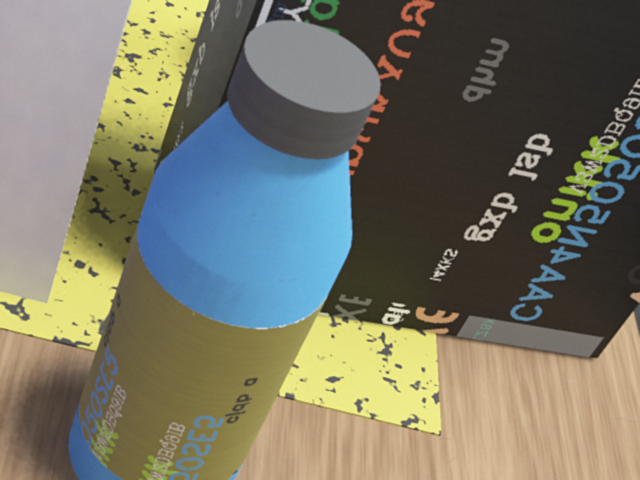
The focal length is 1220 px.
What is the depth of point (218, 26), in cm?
35.8
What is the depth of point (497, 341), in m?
0.423
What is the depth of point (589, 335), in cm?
42.5
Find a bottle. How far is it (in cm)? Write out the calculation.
Pixel: (228, 265)
Edge pixels: (135, 231), (327, 295)
Apparent size = √((327 − 135)² + (295 − 231)²) = 202 px
True size ≈ 4.7 cm
Distance from the camera = focal length × true size / apparent size = 1220 × 4.7 / 202 = 28.4 cm
